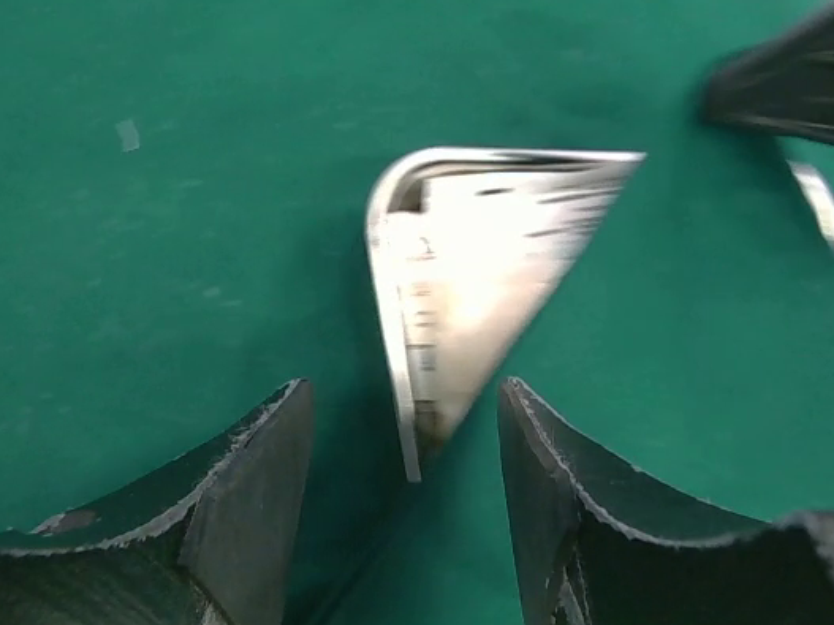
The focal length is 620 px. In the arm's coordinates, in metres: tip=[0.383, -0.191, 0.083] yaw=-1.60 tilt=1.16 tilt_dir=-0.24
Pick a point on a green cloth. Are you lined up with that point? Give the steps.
Green cloth: at (122, 293)
Spot straight below the gripper: (328, 407)
Offset right in the picture ~ -0.066 m
Offset up in the picture ~ 0.032 m
Picture right, in the arm's axes = (cos(yaw), sin(yaw)) = (cos(-1.60), sin(-1.60)) = (-0.029, -1.000)
Picture up, in the arm's axes = (-sin(yaw), cos(yaw)) = (1.000, -0.029)
Move = offset right * picture right + offset up * picture up = -0.066 * (-0.029, -1.000) + 0.032 * (1.000, -0.029) = (0.034, 0.065) m
New position = tip + move = (0.383, -0.191) + (0.034, 0.065) = (0.417, -0.126) m
Distance to move = sqrt(0.034**2 + 0.065**2) = 0.073 m
Lined up (within 0.02 m)? 0.073 >= 0.02, so no
